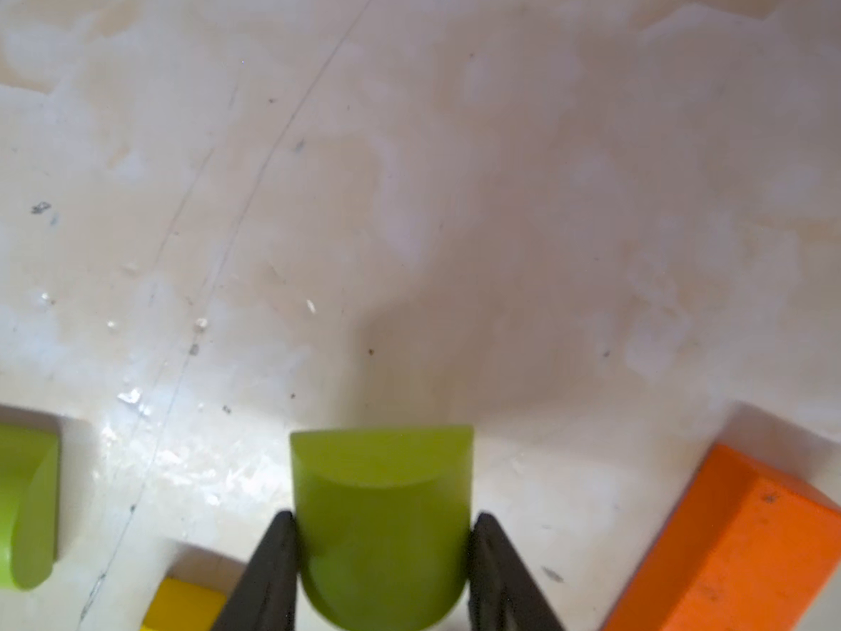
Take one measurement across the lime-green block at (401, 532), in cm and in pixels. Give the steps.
True size ~ 3.2 cm
Endpoints: (300, 536), (467, 531)
Size in the image = sqrt((467 - 300)**2 + (536 - 531)**2) = 167 px
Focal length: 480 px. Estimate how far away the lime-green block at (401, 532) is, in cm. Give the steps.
Depth = focal length * true size / size in the image = 480 * 3.2 / 167 = 9.2 cm
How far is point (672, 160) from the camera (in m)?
0.109
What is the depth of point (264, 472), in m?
0.119
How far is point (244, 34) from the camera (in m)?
0.102
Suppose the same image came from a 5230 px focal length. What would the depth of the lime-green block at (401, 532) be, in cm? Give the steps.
Depth = focal length * true size / size in the image = 5230 * 3.2 / 167 = 100.2 cm
